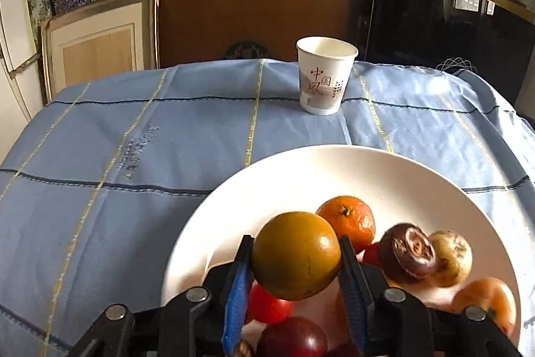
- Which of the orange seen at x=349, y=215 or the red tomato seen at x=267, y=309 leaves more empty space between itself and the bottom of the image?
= the orange
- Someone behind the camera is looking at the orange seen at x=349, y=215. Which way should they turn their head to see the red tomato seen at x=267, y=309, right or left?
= left
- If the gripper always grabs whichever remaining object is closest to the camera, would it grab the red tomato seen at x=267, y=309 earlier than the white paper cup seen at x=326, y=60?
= yes
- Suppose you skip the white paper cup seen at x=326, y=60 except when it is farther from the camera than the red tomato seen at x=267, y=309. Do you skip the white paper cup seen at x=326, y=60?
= no
